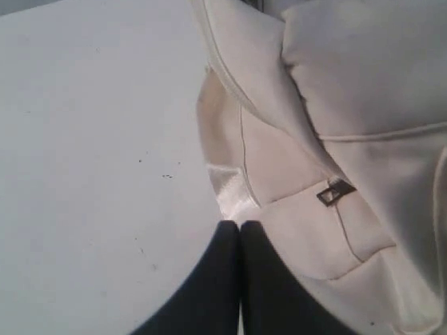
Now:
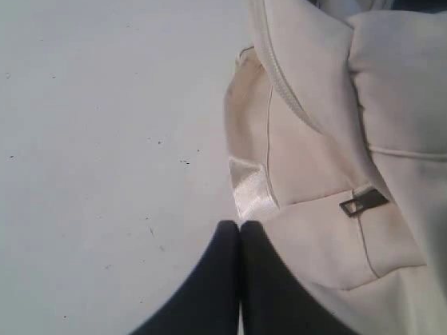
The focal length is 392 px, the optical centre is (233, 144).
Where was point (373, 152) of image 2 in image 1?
[323, 141]
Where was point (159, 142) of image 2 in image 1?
[139, 161]
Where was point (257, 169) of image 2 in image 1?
[236, 173]
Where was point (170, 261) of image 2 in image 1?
[162, 278]
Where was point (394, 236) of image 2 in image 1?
[370, 218]
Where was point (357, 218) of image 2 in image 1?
[335, 206]
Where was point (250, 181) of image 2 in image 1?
[231, 186]
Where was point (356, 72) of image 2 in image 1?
[291, 65]
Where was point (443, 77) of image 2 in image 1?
[374, 56]
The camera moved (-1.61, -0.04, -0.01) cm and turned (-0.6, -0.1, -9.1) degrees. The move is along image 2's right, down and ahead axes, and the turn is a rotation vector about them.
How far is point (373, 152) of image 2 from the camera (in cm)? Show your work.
In image 1: (323, 141)
Lens distortion: small
With the camera's turn undone = (323, 141) rotated by (0.6, 0.1, 9.1) degrees = (323, 151)
Shift in x = 323 - 373 = -50 px
Pixels from centre = 323 - 233 = 90 px
Depth = (focal length * move right - pixels from centre * move ahead) / shift = (392 * (-1.61) - 90 * (-0.01)) / (-50) = (-631.12 - (-0.9)) / (-50) = -630.22 / (-50) = 12.6 cm
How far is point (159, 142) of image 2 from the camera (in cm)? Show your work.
In image 1: (139, 161)
Lens distortion: small
With the camera's turn undone = (139, 161) rotated by (0.6, 0.1, 9.1) degrees = (139, 142)
Shift in x = 139 - 159 = -20 px
Pixels from centre = 139 - 233 = -94 px
Depth = (focal length * move right - pixels from centre * move ahead) / shift = (392 * (-1.61) - (-94) * (-0.01)) / (-20) = (-631.12 - 0.94) / (-20) = -632.06 / (-20) = 31.6 cm
